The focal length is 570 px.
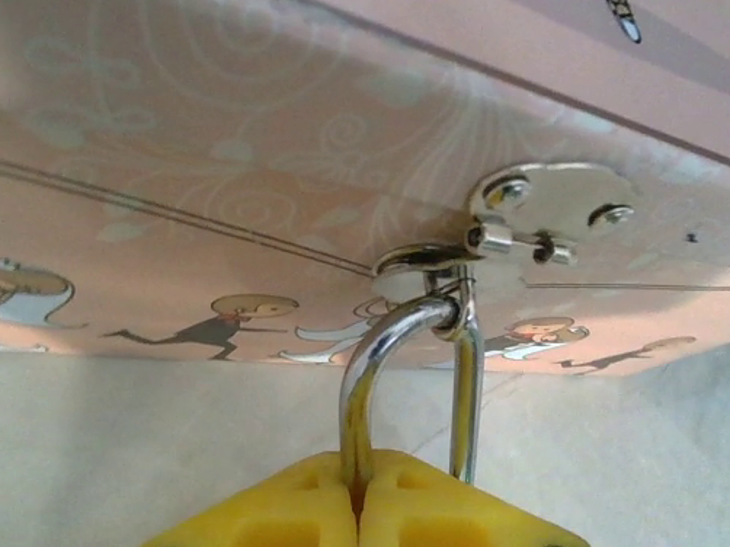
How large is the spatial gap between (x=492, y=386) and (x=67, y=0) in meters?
0.130

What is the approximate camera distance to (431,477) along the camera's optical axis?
3.17 inches

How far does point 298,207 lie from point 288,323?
0.037 m

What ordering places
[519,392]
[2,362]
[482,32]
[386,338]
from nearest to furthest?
[482,32] < [386,338] < [2,362] < [519,392]

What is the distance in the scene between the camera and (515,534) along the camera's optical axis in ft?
0.216

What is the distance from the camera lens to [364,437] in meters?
0.079

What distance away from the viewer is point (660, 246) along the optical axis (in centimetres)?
8.0

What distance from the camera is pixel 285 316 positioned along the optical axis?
9.4 cm

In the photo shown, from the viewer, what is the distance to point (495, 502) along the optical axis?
73 mm

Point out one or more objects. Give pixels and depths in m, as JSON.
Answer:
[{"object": "pink tin", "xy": [188, 138], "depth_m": 0.051}]

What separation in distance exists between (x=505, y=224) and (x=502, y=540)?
1.45 inches

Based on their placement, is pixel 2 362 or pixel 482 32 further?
pixel 2 362

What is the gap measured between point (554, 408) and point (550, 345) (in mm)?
37

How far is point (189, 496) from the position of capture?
0.329 feet

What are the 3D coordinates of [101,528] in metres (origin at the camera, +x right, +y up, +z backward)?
(-0.043, -0.042, -0.092)

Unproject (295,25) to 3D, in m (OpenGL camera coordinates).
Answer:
(-0.005, 0.018, -0.042)

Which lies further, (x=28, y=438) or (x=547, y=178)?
(x=28, y=438)

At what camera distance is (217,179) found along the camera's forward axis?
57 millimetres
